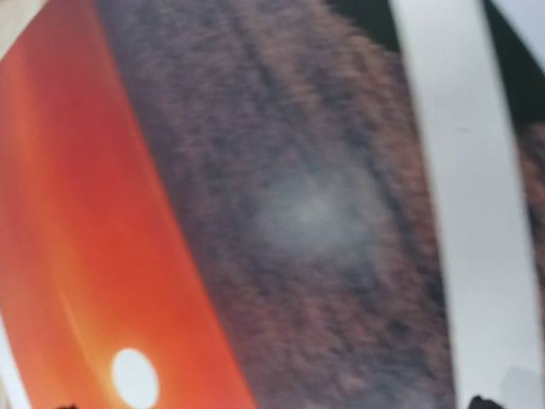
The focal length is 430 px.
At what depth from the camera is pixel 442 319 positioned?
0.400ft

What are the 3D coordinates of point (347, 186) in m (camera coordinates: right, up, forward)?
(0.025, 0.006, 0.137)

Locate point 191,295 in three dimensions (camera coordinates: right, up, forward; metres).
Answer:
(-0.029, -0.034, 0.160)

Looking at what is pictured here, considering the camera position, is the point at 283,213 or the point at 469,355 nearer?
the point at 469,355

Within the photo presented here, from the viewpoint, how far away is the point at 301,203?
0.143 meters

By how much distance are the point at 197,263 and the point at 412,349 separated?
0.081 metres

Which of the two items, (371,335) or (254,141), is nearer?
(371,335)

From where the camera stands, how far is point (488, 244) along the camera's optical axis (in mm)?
117

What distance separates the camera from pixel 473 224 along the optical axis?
12.0 cm

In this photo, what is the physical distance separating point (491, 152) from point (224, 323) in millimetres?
106

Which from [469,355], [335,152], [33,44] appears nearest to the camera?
[469,355]

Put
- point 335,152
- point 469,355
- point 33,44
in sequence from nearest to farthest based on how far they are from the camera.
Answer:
point 469,355
point 335,152
point 33,44

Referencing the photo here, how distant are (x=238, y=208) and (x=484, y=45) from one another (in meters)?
0.097

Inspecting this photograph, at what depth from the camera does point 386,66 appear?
13.3 centimetres

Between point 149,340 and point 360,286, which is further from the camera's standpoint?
point 149,340

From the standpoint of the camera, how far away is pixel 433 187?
12.5 cm

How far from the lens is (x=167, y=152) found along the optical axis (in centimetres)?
16.8

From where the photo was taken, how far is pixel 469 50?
0.122 metres

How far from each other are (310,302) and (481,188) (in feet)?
0.211

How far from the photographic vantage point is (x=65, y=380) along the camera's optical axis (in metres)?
0.188

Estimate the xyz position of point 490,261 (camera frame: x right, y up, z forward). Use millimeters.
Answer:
(64, -16, 117)

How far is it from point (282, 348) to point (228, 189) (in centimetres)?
5.9

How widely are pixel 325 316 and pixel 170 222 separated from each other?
2.72 inches
